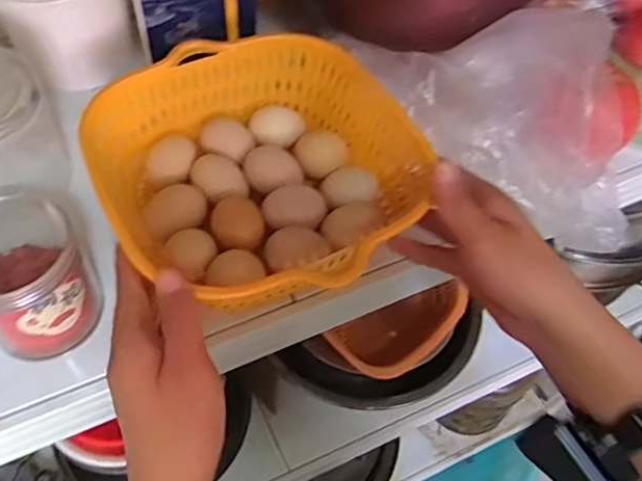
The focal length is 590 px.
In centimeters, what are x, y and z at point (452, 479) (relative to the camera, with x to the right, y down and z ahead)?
(29.4, 54.1, 136.1)

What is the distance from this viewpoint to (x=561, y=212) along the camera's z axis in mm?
446

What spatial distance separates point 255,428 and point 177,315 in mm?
556

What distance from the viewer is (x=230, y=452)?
745 millimetres

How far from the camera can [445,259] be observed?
435 mm

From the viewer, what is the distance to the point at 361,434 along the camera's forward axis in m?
0.91

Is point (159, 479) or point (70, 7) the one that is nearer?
point (159, 479)

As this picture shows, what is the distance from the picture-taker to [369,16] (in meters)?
0.49

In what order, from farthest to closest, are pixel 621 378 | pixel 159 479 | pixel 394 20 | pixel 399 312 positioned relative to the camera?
pixel 399 312
pixel 394 20
pixel 621 378
pixel 159 479

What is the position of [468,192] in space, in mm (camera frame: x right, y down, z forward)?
(92, -30, 380)

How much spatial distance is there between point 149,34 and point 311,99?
15.6 centimetres

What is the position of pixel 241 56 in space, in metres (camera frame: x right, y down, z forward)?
(-0.066, -0.152, 0.488)

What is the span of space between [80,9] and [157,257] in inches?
9.58

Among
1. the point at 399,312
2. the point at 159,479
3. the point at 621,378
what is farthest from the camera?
the point at 399,312

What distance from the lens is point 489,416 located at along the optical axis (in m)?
1.30

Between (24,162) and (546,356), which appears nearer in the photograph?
(546,356)

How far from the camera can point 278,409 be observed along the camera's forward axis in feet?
2.83

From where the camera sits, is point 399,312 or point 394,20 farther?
point 399,312

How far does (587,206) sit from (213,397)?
35.4 centimetres

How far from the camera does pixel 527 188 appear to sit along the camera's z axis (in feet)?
1.51

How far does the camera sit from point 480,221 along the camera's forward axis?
376mm

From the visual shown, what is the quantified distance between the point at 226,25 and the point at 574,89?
0.30 metres

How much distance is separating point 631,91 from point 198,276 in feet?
1.21
